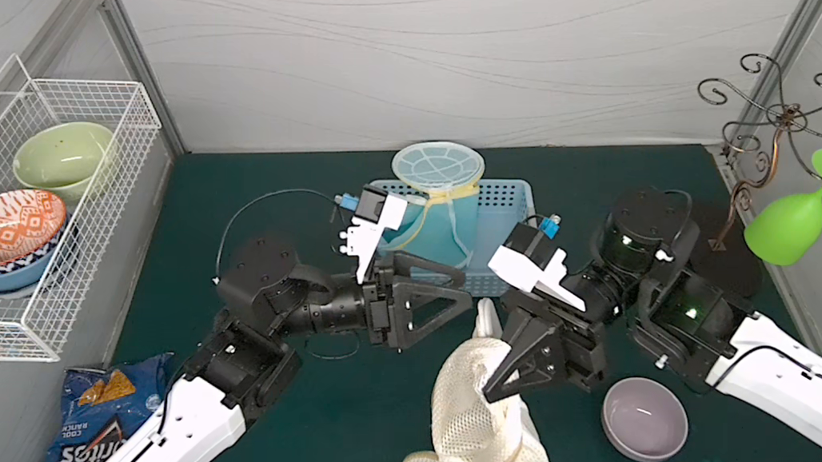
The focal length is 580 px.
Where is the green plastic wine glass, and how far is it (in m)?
(787, 228), 0.815 m
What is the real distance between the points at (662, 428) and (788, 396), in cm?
41.1
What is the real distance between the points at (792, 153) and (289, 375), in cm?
70.3
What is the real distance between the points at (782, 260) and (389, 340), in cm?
63.9
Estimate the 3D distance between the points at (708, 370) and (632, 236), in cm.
13.3
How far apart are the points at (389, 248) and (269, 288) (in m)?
0.49
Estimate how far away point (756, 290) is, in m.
1.02
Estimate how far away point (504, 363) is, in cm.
48.9
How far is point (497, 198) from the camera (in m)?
1.10
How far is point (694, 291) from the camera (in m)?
0.53
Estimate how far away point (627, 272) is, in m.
0.51
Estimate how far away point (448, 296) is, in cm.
55.3
